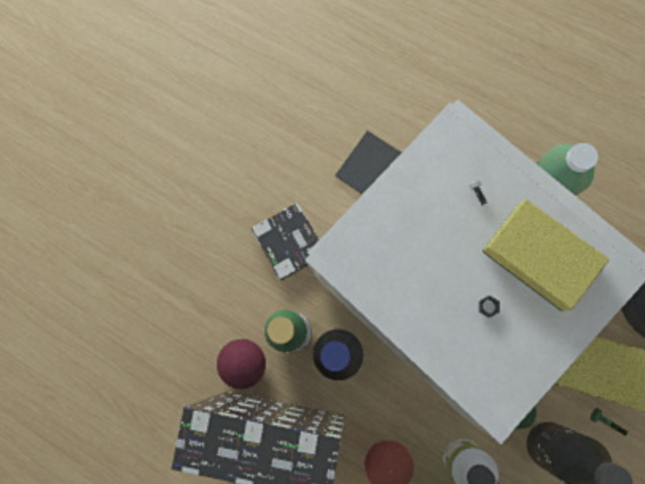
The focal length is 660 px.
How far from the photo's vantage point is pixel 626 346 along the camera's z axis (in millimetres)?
880

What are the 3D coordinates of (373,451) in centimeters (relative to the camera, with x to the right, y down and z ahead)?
(6.5, 26.6, 86.0)

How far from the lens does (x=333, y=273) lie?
0.685 meters

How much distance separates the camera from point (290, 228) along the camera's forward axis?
92.6cm

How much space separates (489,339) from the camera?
667 mm

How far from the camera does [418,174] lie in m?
0.696

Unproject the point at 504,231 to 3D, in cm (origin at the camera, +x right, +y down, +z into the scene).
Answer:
(17.7, -1.1, 65.2)

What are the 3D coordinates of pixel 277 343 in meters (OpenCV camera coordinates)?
(-0.053, 0.120, 0.796)

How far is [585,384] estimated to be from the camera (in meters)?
0.875

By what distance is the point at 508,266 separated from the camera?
656mm

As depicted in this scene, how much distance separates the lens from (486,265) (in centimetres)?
67.8

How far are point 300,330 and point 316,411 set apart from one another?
13.8 cm

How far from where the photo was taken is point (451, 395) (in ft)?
2.168

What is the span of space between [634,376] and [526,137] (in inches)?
13.73
